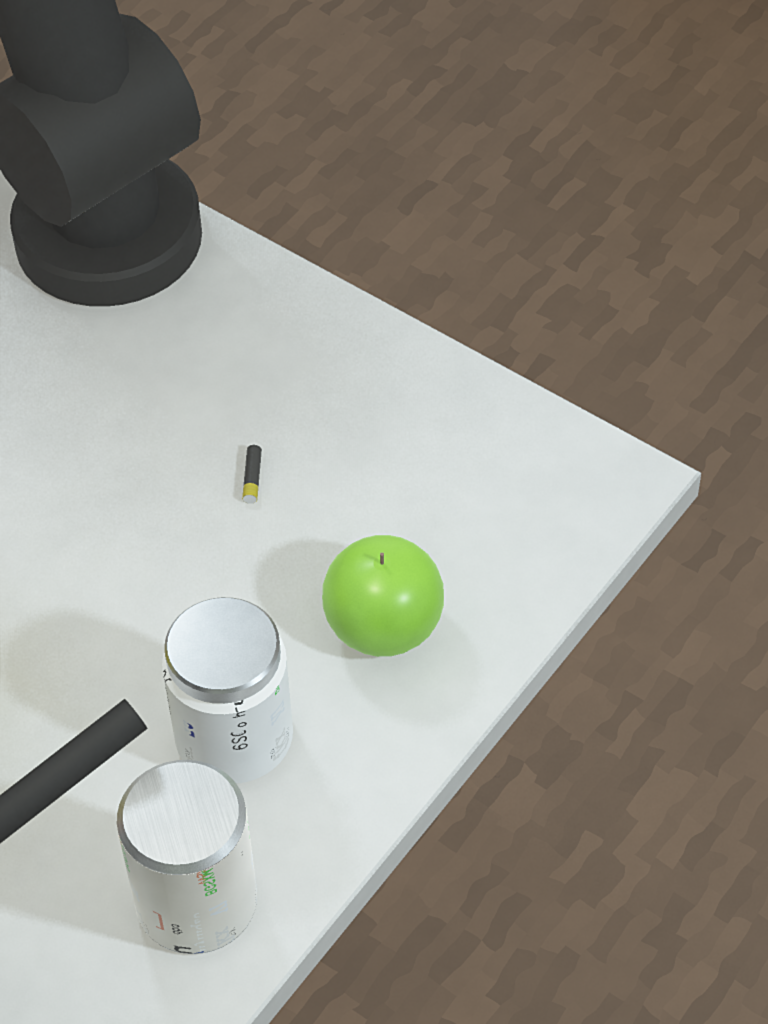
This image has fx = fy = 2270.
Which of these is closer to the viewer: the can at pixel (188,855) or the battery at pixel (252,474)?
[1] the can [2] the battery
[1]
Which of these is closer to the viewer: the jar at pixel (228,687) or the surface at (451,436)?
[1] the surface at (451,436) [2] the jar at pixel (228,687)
[2]
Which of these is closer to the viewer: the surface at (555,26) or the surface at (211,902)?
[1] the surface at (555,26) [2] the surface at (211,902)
[2]
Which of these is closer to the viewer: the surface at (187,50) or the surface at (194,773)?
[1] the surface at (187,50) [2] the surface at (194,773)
[2]
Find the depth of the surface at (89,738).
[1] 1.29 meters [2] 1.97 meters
[1]
